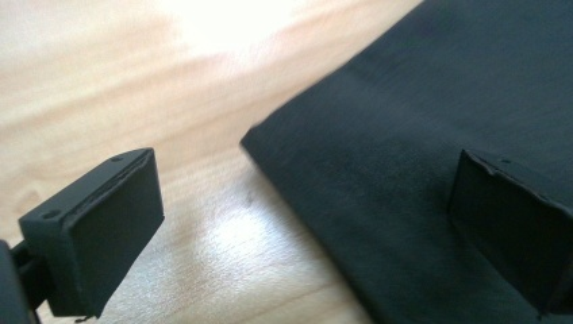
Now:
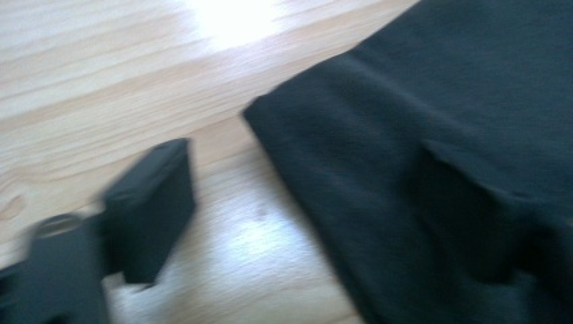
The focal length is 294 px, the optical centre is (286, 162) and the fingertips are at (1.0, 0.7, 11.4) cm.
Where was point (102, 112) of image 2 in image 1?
[103, 113]
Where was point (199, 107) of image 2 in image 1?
[192, 106]
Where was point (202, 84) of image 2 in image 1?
[194, 85]
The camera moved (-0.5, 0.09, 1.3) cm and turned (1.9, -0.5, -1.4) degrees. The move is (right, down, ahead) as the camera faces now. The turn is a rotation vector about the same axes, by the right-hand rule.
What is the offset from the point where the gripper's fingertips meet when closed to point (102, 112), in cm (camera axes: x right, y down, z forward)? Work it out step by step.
Same point in image 1: (103, 113)
Lens distortion: small
Without the rotation = (103, 113) rotated by (-1.9, 0.5, 1.4) degrees = (109, 119)
Shift in x = 109 - 102 = 7 px, too small to triangulate
Estimated depth ≈ 11.9 cm
Right of the camera = (x - centre x) * depth / focal length = (102 - 286) * 11.9 / 294 = -7.4 cm
Down from the camera = (y - centre y) * depth / focal length = (112 - 162) * 11.9 / 294 = -2.0 cm
From the fingertips = (right, down, depth) - fingertips = (-7.4, -2.0, 11.9) - (1.0, 0.7, 11.4) = (-8.4, -2.7, 0.5) cm
If I closed now, would that point be between the fingertips? no
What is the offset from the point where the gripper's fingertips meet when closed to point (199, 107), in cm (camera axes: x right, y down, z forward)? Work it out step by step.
Same point in image 1: (192, 106)
Lens distortion: small
Without the rotation = (192, 106) rotated by (-1.9, 0.5, 1.4) degrees = (197, 114)
Shift in y = 114 - 107 = 7 px, too small to triangulate
Estimated depth ≈ 12.2 cm
Right of the camera = (x - centre x) * depth / focal length = (199 - 286) * 12.2 / 294 = -3.6 cm
Down from the camera = (y - centre y) * depth / focal length = (107 - 162) * 12.2 / 294 = -2.3 cm
From the fingertips = (right, down, depth) - fingertips = (-3.6, -2.3, 12.2) - (1.0, 0.7, 11.4) = (-4.6, -3.0, 0.8) cm
If I closed now, would that point be between the fingertips? no
